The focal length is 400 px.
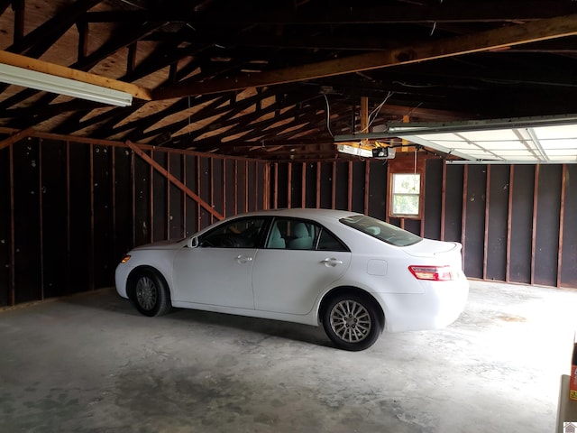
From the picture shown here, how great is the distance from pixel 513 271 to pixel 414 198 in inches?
98.4

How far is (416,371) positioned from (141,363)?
8.37 ft

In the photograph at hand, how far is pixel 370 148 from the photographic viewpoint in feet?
23.1

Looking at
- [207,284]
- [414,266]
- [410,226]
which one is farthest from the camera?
[410,226]

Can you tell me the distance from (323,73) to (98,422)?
124 inches

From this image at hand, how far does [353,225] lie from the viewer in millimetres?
4297

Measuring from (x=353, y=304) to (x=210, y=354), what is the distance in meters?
1.50

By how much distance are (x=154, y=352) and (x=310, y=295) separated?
1662mm

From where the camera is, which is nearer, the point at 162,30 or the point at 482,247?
the point at 162,30

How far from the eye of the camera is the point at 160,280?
4.96 metres

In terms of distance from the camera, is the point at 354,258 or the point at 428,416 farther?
the point at 354,258

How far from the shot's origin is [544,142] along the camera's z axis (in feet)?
14.5

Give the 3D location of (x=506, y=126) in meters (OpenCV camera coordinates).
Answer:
(1.90, -0.78, 3.47)

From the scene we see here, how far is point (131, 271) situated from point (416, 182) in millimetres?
6448

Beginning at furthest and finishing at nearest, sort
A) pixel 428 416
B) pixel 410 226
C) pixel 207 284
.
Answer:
pixel 410 226 → pixel 207 284 → pixel 428 416

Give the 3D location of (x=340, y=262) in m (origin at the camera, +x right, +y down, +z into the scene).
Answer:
(0.52, 0.47, 4.02)

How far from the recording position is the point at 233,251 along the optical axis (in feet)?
14.9

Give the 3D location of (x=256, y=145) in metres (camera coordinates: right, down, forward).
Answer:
(-0.60, -1.32, 7.44)

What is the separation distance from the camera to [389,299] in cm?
380

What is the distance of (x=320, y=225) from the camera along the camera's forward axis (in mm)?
4277

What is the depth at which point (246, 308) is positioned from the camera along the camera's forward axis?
4.43 meters

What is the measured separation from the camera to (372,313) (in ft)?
12.8

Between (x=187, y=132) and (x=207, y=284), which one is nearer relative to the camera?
(x=207, y=284)
